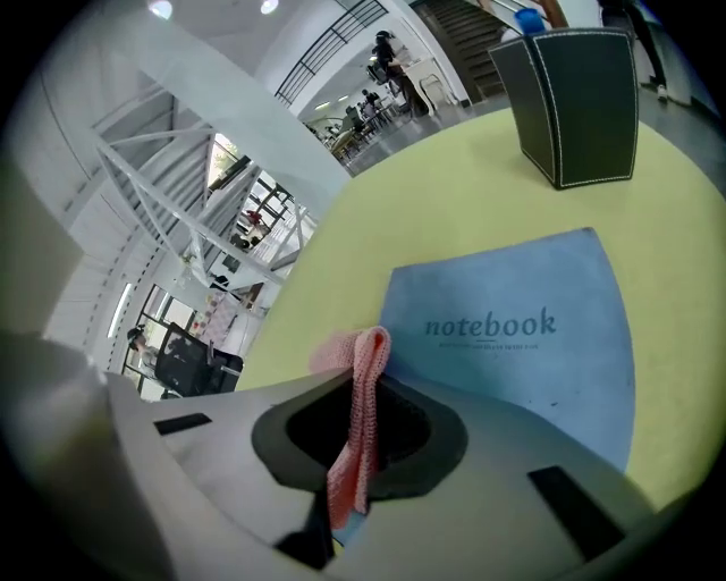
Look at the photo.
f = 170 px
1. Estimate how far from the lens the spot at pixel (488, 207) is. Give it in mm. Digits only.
123
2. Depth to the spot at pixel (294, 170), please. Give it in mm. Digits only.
711
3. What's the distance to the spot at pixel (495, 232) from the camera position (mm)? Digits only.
110
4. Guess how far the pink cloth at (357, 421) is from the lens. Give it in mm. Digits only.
83
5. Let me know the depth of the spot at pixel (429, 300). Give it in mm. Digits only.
109
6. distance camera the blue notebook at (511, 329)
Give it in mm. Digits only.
70
